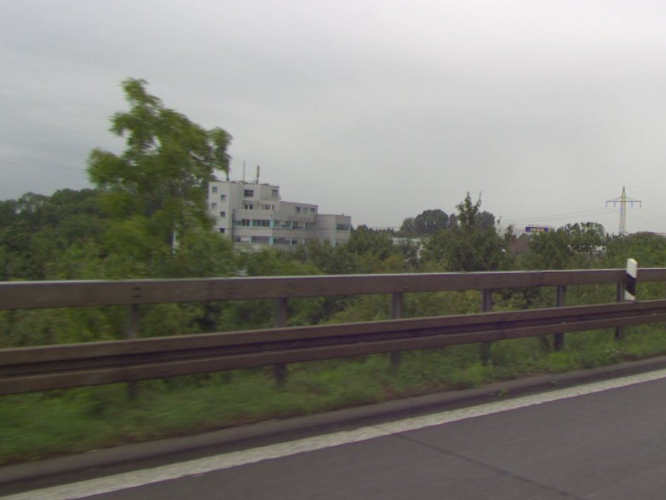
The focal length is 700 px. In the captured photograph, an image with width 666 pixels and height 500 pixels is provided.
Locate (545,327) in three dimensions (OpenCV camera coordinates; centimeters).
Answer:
(249, 88, 793)

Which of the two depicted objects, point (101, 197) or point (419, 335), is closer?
point (419, 335)

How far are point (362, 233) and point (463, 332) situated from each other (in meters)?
36.5

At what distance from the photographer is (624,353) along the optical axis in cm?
844

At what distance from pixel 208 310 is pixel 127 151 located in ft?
7.99

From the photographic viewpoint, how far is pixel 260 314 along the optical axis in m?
11.7

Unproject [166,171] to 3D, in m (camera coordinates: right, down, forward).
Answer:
(-2.12, -0.99, 9.53)

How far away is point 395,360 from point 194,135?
4532mm

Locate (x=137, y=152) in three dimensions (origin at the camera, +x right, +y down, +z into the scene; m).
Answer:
(-2.68, -1.32, 10.31)

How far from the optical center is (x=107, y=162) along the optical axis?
33.3 feet

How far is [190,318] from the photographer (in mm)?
8996

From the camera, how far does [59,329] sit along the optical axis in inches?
343

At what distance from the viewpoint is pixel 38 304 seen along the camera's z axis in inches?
213

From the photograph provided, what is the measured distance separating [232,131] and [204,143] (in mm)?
440

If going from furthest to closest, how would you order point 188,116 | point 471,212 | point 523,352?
point 471,212, point 188,116, point 523,352

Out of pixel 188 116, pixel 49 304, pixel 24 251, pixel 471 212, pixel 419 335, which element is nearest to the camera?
pixel 49 304

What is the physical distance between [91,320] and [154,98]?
296 cm

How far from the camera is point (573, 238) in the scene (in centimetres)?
4158

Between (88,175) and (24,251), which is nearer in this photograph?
(88,175)

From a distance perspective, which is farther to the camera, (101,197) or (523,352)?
(101,197)

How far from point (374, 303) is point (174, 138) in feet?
15.0

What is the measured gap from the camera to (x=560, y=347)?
8.68m

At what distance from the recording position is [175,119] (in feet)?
34.5
